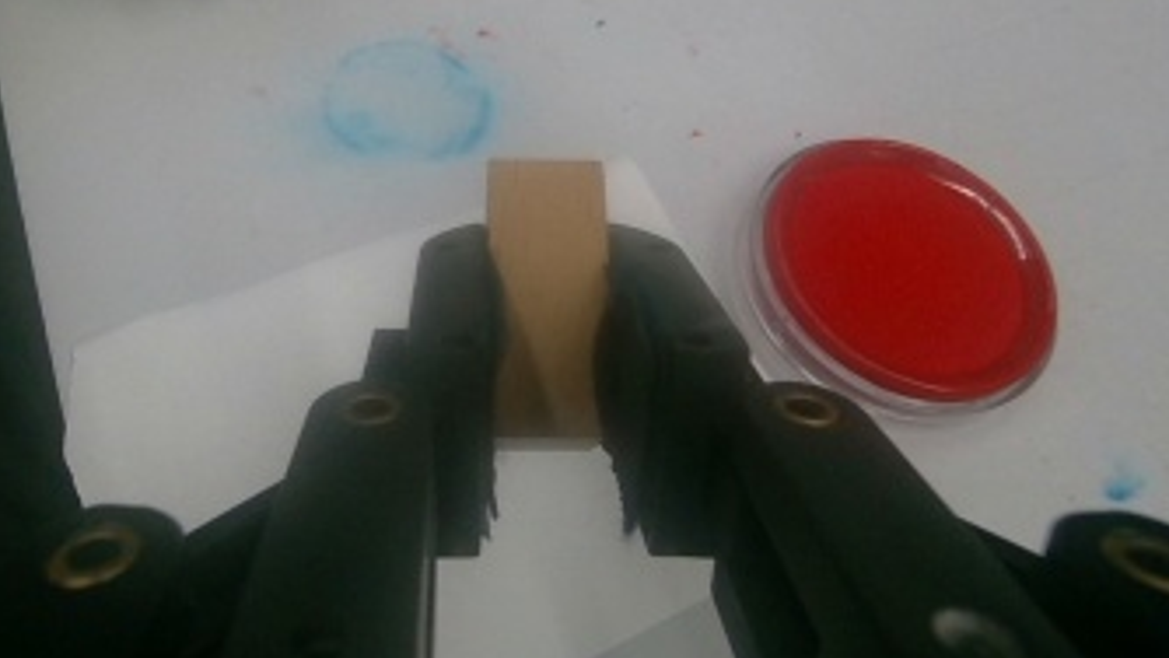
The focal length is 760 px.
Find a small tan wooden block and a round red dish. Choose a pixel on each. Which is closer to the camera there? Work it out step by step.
Small tan wooden block: pixel (547, 194), depth: about 9.7 cm
Round red dish: pixel (901, 281), depth: about 19.3 cm
Comparison: 9.7 < 19.3
Closer to the camera: small tan wooden block
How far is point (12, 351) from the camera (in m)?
0.231
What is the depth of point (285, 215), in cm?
20.1
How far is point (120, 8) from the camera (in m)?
0.229
